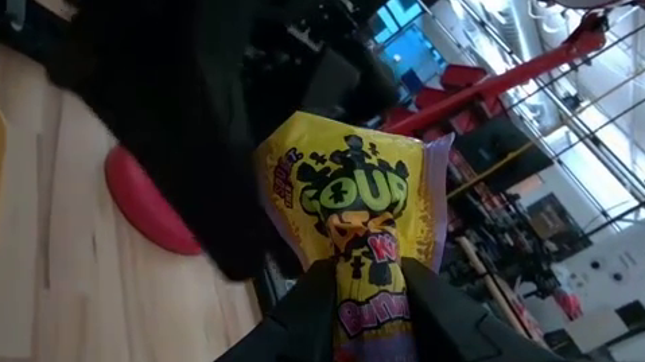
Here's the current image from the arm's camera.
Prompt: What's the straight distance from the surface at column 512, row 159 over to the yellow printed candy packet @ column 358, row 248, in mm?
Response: 3054 millimetres

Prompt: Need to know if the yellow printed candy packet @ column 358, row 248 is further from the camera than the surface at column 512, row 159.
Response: No.

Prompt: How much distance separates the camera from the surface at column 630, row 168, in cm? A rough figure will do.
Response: About 407 centimetres.

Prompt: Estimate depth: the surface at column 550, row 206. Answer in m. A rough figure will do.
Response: The surface at column 550, row 206 sits about 4.39 metres away.

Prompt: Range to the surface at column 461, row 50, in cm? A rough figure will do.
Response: I'd estimate 442 centimetres.

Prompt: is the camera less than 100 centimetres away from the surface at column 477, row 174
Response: No.

